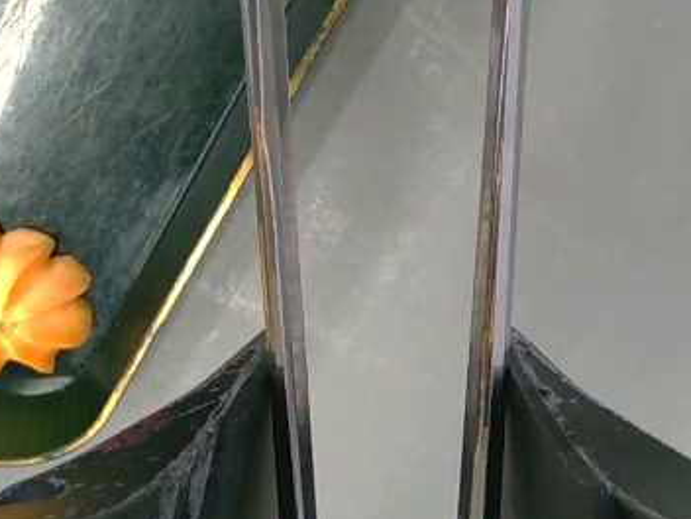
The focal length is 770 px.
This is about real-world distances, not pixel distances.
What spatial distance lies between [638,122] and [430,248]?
0.071m

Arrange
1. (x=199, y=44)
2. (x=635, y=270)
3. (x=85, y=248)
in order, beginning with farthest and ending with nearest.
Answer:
(x=635, y=270) > (x=85, y=248) > (x=199, y=44)

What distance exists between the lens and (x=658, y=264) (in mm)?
237

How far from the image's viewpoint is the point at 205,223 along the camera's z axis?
0.198 meters

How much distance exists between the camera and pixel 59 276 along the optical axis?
0.213m

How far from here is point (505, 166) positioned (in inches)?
8.51

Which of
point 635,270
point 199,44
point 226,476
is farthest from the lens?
point 635,270

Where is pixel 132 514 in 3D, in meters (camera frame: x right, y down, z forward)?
(-0.018, 0.021, 0.066)

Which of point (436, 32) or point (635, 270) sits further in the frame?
point (635, 270)

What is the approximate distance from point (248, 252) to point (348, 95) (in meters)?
0.054

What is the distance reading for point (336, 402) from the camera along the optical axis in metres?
0.249

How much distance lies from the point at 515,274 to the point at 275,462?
5.10 inches

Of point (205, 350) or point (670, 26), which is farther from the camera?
point (205, 350)

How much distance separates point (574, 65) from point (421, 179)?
0.053 m

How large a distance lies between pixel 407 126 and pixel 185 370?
0.100 metres

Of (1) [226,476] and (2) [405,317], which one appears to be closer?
(1) [226,476]

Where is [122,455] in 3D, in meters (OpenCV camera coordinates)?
(-0.025, 0.022, 0.088)

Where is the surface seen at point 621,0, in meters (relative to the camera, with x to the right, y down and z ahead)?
(0.075, -0.070, 0.202)

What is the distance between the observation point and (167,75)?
199 millimetres

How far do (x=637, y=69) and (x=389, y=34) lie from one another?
0.071 meters

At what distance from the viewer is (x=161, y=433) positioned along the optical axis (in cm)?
9.4

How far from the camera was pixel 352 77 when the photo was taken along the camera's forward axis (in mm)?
206

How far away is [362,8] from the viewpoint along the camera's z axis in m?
0.199
